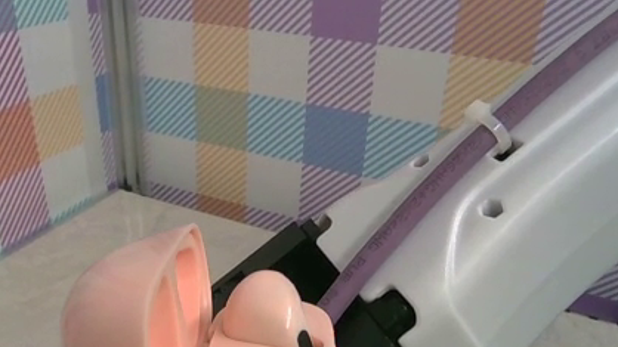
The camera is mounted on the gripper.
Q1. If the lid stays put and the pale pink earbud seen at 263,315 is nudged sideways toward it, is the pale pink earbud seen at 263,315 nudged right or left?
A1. left

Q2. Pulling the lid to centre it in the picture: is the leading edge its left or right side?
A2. right

